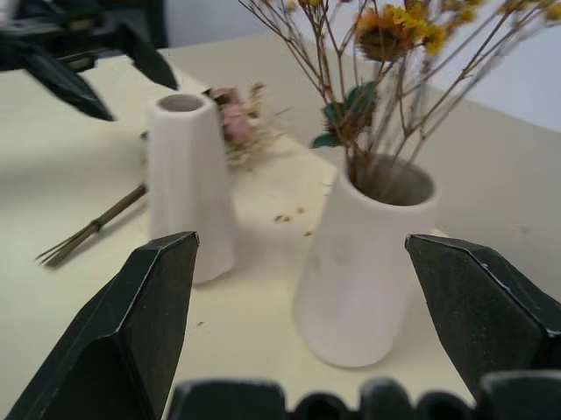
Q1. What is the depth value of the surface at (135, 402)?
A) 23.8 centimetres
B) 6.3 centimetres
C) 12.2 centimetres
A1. B) 6.3 centimetres

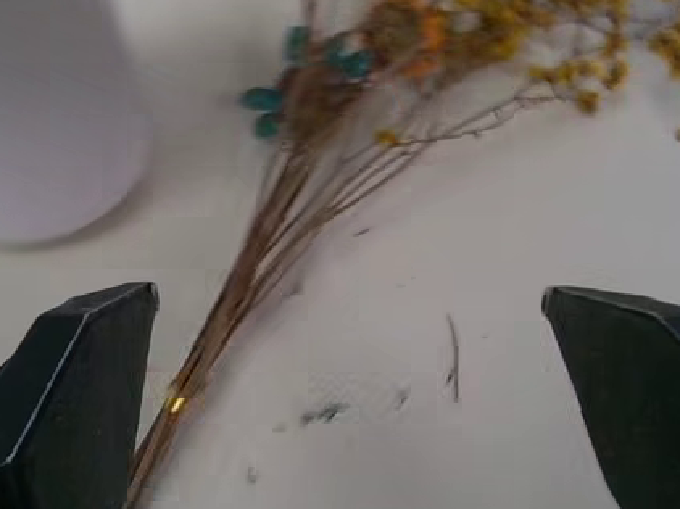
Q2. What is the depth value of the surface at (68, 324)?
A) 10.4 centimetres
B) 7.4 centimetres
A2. B) 7.4 centimetres

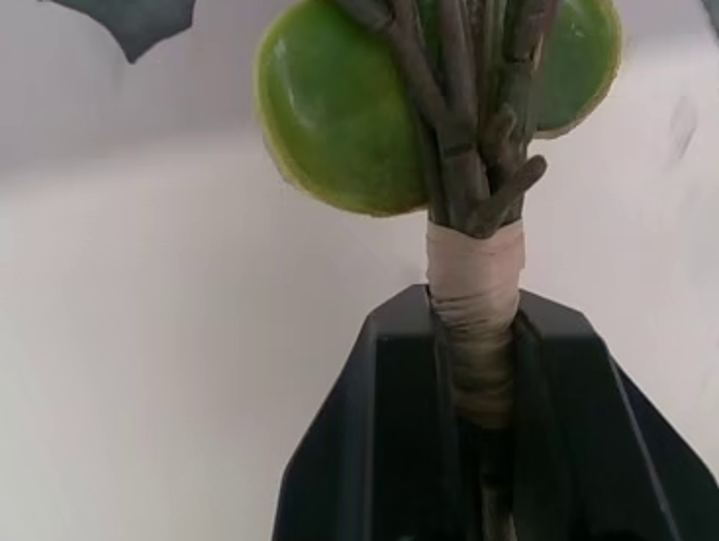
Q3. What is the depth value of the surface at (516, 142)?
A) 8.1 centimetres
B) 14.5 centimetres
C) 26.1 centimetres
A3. A) 8.1 centimetres

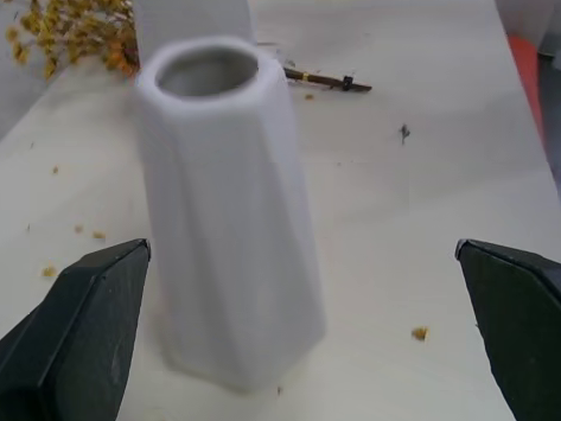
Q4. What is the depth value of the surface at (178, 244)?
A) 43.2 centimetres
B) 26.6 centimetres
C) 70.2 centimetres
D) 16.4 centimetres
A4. D) 16.4 centimetres

